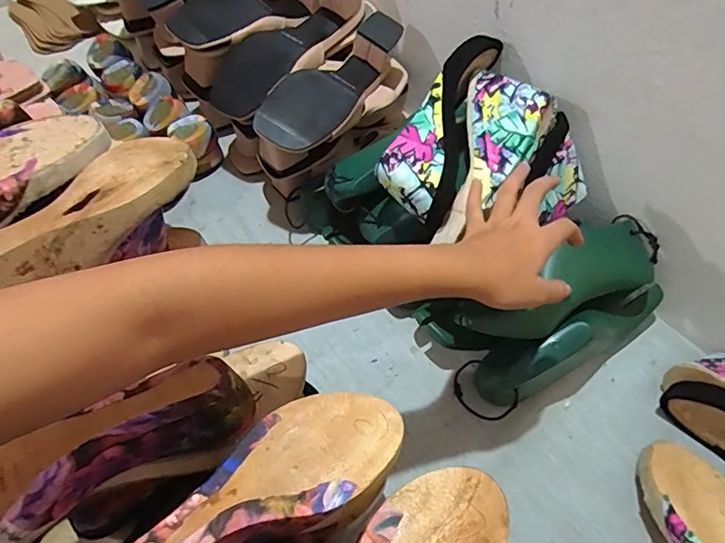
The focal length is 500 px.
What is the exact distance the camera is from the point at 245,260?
0.987ft

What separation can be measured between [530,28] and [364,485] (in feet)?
1.544

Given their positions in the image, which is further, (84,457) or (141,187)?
(141,187)

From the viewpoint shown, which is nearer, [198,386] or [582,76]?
[198,386]

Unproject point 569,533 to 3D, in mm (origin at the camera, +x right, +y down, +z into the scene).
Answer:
(204, 258, 498)

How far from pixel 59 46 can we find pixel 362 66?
57.0 centimetres

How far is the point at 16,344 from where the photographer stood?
22.2cm

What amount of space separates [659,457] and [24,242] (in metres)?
0.618

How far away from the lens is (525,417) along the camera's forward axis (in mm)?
551

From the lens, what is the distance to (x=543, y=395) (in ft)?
1.853

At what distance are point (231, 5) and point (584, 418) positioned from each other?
698 millimetres

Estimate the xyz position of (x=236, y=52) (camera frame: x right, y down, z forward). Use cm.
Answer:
(-16.1, -28.2, 64.3)

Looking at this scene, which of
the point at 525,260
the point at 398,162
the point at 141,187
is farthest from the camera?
the point at 398,162

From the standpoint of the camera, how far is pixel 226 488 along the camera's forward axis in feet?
1.033

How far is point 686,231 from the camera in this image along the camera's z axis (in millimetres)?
520

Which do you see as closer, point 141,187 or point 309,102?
point 141,187

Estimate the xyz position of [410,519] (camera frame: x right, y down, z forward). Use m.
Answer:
(0.029, 0.150, 0.304)

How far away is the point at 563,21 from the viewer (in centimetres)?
48.8

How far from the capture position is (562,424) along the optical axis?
0.548 metres

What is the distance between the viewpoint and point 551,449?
534mm

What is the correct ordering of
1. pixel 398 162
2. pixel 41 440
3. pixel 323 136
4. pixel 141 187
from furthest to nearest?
pixel 323 136
pixel 398 162
pixel 141 187
pixel 41 440

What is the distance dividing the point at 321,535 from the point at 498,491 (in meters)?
0.160

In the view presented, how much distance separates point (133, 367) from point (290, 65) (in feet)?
1.472
